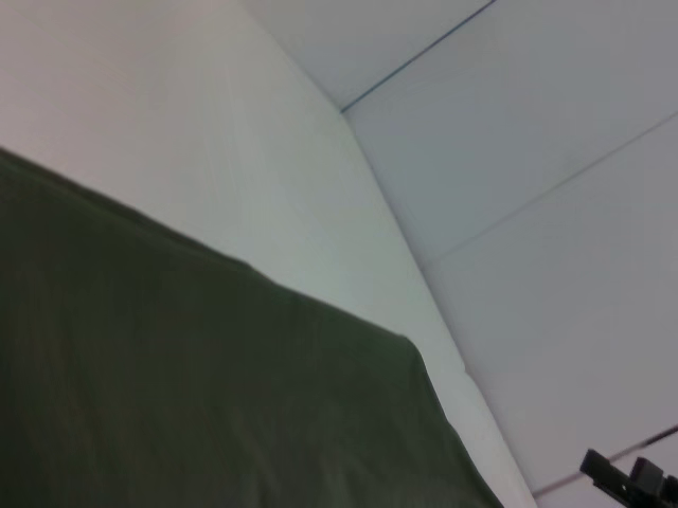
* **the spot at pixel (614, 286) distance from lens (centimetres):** 89.4
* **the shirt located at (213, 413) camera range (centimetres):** 33.1
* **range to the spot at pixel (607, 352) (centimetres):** 86.9
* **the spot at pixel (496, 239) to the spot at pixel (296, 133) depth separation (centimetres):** 17.9
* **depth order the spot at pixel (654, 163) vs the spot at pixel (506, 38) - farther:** spot at pixel (506, 38)
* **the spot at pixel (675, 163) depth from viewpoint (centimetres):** 91.2
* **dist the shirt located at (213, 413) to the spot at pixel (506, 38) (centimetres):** 99.1
